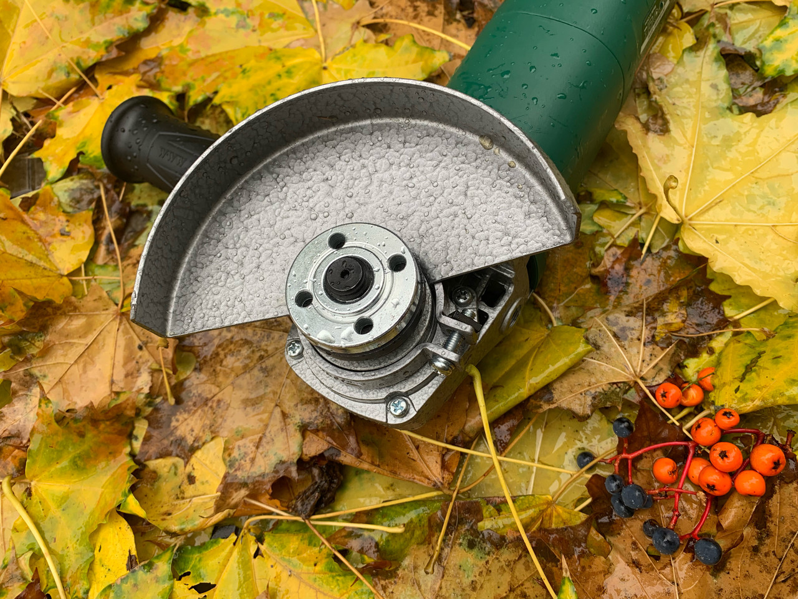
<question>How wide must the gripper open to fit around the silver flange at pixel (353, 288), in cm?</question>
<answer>Roughly 4.1 centimeters</answer>
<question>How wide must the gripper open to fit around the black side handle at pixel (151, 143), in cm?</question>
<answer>Roughly 3.9 centimeters</answer>
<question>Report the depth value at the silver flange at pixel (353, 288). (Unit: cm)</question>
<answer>Roughly 23.1 centimeters</answer>
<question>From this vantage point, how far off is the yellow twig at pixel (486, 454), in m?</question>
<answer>Roughly 0.277 meters</answer>
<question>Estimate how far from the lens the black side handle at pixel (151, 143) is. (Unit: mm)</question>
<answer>Roughly 289 millimeters</answer>
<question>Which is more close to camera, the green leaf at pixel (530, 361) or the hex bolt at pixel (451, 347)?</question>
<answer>The hex bolt</answer>
